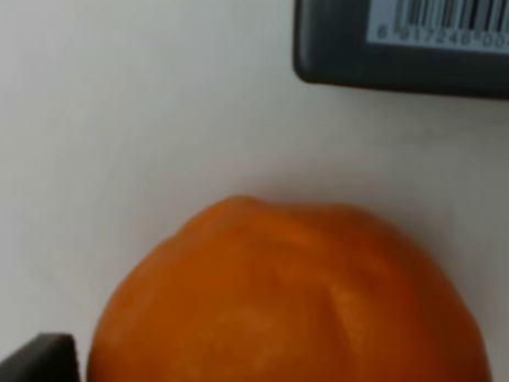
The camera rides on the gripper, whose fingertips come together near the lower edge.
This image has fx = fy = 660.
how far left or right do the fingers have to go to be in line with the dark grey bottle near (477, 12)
2.7 cm right.

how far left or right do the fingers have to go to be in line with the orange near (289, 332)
0.6 cm left.

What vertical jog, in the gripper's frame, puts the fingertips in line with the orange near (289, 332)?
1.3 cm up.

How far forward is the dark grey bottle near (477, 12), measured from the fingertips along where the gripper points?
2.4 cm.

